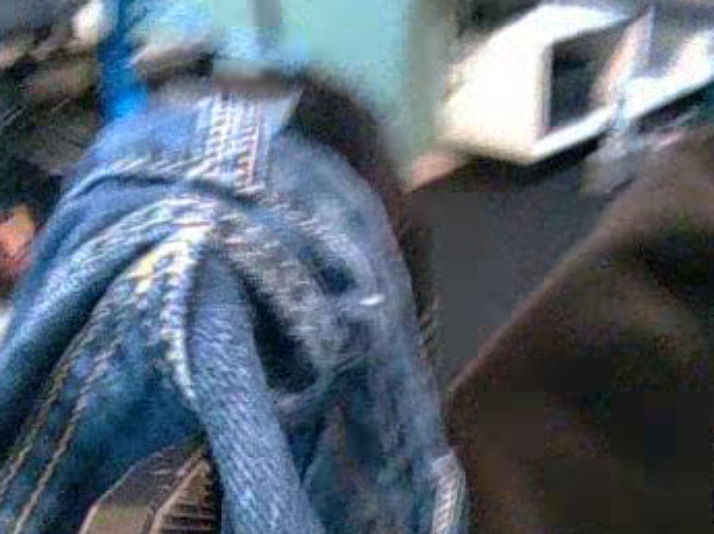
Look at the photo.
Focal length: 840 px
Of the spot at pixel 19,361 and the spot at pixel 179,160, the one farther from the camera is the spot at pixel 179,160.
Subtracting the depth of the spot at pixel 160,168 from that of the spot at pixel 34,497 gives -2 centimeters.
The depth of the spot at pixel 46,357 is 12 centimeters.
